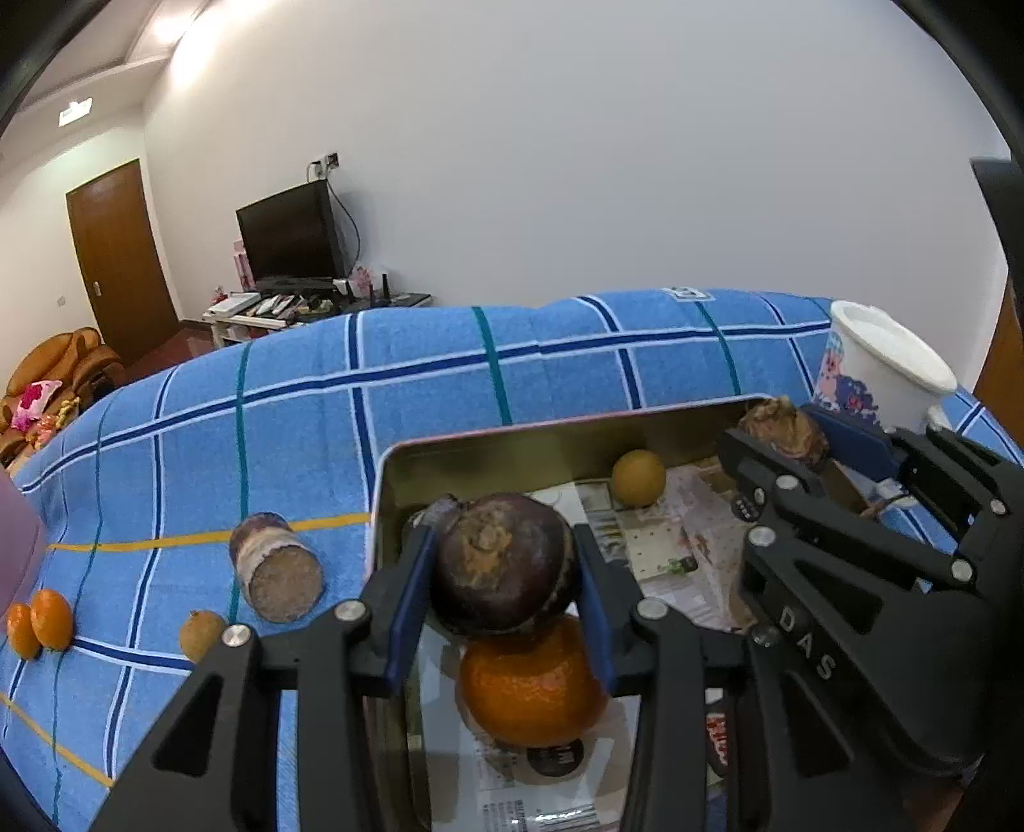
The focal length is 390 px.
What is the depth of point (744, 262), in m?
0.839
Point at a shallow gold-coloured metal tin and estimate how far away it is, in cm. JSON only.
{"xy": [575, 429], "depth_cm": 16.8}
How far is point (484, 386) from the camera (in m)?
0.211
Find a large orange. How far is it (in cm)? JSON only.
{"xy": [530, 688], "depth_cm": 9.1}
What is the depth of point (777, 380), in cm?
22.5
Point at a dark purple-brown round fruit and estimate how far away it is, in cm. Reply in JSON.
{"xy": [505, 564], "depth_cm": 9.6}
